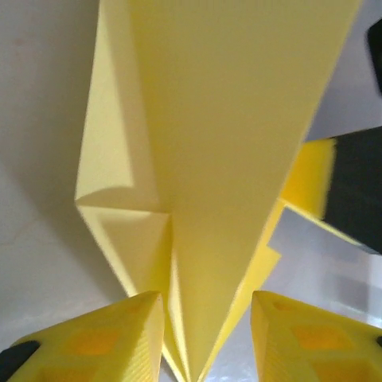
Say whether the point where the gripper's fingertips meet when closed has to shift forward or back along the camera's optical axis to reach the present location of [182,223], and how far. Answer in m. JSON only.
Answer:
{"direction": "forward", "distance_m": 0.026}

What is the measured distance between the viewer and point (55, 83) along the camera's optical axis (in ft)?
0.322

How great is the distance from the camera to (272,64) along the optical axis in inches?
3.44

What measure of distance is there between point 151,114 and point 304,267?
18.0cm

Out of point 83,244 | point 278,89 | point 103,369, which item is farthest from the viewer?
point 83,244

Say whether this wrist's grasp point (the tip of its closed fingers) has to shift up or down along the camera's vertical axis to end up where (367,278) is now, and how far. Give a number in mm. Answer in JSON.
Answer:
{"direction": "down", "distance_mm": 68}

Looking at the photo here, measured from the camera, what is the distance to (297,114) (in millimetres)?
88

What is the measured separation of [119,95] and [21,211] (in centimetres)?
5.0

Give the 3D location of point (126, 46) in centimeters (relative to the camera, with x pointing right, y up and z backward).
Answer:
(-2.3, 5.0, -10.9)

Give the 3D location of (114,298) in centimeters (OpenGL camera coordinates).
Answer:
(-3.0, -4.3, -12.5)

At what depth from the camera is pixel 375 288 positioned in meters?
0.393

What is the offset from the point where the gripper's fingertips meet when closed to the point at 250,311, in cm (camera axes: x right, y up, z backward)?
(3.2, -4.0, -9.8)

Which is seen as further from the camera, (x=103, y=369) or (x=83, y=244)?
(x=83, y=244)

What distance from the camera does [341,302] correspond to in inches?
12.16

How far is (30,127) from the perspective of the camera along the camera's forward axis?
0.095 meters

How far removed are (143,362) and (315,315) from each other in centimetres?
4.1

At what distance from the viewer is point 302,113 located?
8.7 cm

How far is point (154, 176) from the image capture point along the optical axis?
12.3cm

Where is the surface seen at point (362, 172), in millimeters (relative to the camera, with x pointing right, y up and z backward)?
(72, 8, -128)

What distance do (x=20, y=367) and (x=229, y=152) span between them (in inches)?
2.97

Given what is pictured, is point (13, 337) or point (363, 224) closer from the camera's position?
point (13, 337)

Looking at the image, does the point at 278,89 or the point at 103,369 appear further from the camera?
the point at 278,89

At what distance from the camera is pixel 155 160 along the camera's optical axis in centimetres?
12.0

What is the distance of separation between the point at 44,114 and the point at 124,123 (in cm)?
2.7

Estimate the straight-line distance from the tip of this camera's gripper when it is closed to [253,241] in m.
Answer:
0.027

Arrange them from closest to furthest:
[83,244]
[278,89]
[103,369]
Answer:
[103,369], [278,89], [83,244]

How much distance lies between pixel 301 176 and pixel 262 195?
1.77 inches
